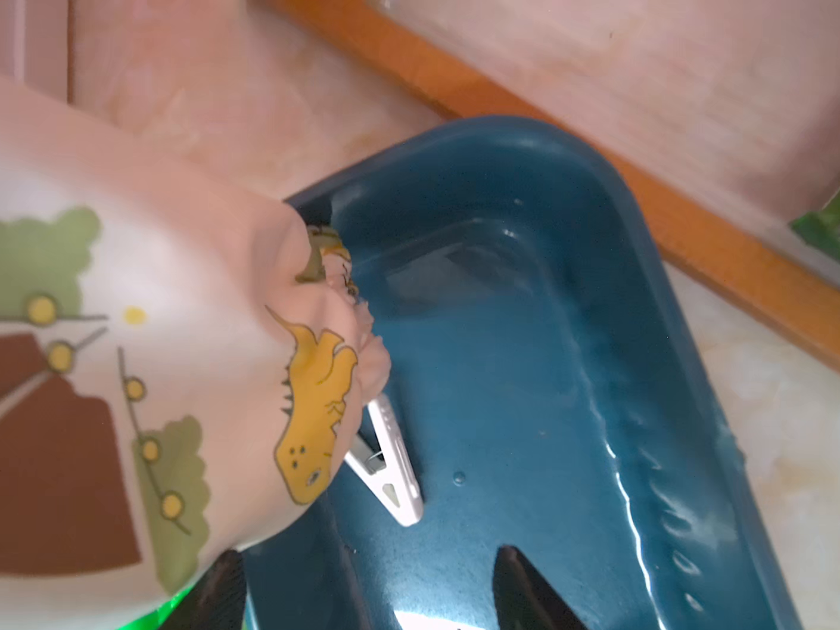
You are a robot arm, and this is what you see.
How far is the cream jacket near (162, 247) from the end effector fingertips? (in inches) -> 3.2 in
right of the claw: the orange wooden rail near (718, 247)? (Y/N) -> Y
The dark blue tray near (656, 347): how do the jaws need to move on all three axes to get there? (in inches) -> right 3.7 in / up 1.2 in / forward 2.1 in
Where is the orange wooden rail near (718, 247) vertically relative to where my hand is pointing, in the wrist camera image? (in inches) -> up 2.0 in
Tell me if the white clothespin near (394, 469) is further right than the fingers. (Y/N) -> Y
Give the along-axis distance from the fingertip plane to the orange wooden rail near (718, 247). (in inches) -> 3.6 in
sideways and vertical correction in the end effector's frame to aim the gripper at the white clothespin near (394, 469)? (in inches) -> right 0.5 in / down 1.7 in
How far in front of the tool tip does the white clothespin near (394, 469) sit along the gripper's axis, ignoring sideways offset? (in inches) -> 3.1 in
